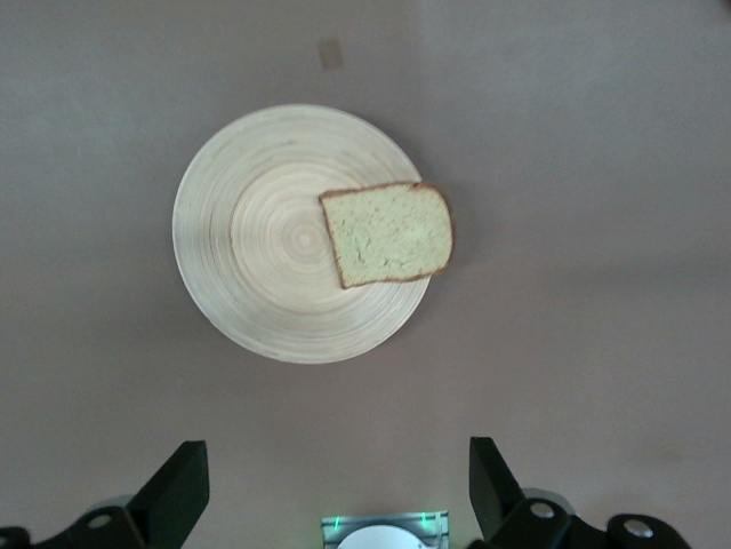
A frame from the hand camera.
the light-wood plate at x=264, y=240 depth: 536 mm
the spot at pixel x=127, y=261 z distance from camera: 555 mm
camera depth of the bread at x=388, y=235: 490 mm
the spot at pixel x=120, y=387 camera depth: 608 mm
depth of the spot at pixel x=610, y=530: 97 mm
estimated depth of the spot at pixel x=591, y=373: 589 mm
